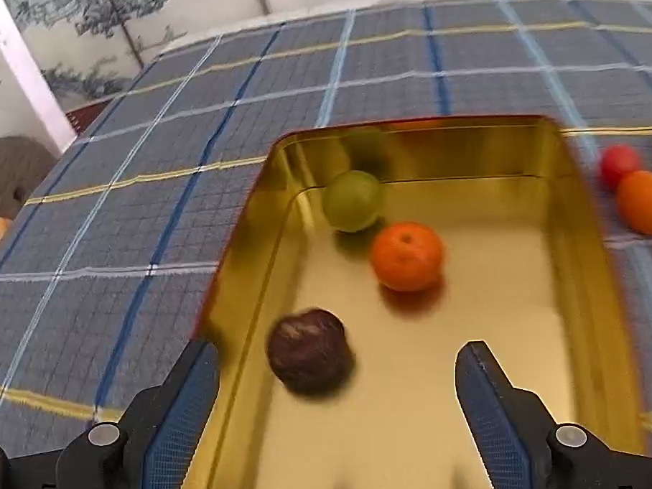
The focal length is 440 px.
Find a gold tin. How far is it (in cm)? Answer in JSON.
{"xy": [596, 248], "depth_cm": 17.6}
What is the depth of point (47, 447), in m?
0.203
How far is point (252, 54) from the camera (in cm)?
53.4
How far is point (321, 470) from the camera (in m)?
0.177
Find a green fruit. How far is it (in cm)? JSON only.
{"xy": [352, 201], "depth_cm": 25.3}
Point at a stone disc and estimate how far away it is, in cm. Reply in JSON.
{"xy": [3, 190], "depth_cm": 126.1}
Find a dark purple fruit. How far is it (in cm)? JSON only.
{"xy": [310, 352], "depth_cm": 19.5}
